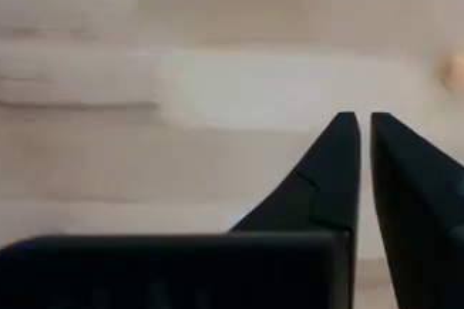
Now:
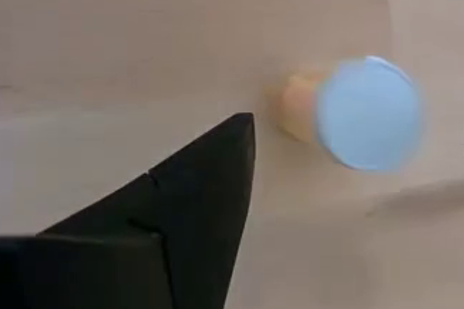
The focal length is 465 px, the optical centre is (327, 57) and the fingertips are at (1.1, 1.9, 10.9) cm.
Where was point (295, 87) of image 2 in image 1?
[457, 62]
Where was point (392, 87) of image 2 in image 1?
out of view
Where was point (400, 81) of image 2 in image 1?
out of view
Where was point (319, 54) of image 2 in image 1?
out of view
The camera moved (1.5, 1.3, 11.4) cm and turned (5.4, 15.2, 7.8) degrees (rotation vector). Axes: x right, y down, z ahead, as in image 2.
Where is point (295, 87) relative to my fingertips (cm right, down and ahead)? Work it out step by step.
In image 1: (457, 62)
Lens distortion: small
Without the rotation = (457, 62) rotated by (-5.4, -15.2, -7.8) degrees = (333, 96)
Shift in x = 333 − 295 = 38 px
Pixels from centre = 333 − 327 = 6 px
Depth = (focal length × move right − pixels from centre × move ahead) / shift = (465 × 1.5 − 6 × 11.4) / 38 = (697.5 − 68.4) / 38 = 629.1 / 38 = 16.6 cm
Right of the camera = (x − centre x) × depth / focal length = (295 − 327) × 16.6 / 465 = -1.1 cm
Down from the camera = (y − centre y) × depth / focal length = (87 − 57) × 16.6 / 465 = 1.1 cm
From the fingertips = (right, down, depth) − fingertips = (-1.1, 1.1, 16.6) − (1.1, 1.9, 10.9) = (-2.2, -0.8, 5.7) cm
Between the fingers? no
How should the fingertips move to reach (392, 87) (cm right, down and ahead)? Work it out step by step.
In image 1: out of view, so can't triangulate
Estimated depth ≈ 11.6 cm
Right of the camera = (x − centre x) × depth / focal length = (392 − 327) × 11.6 / 465 = 1.6 cm
Down from the camera = (y − centre y) × depth / focal length = (87 − 57) × 11.6 / 465 = 0.7 cm
From the fingertips = (right, down, depth) − fingertips = (1.6, 0.7, 11.6) − (1.1, 1.9, 10.9) = (0.5, -1.2, 0.7) cm
Between the fingers? maybe
